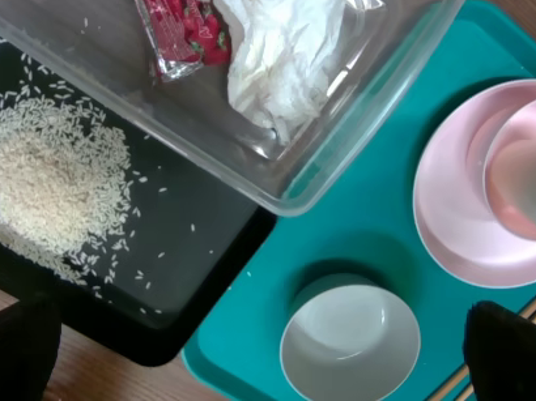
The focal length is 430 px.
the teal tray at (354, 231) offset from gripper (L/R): 82 mm right
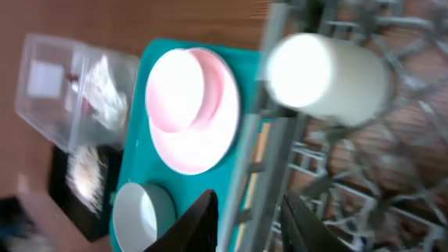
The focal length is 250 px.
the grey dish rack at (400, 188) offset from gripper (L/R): 142 mm right
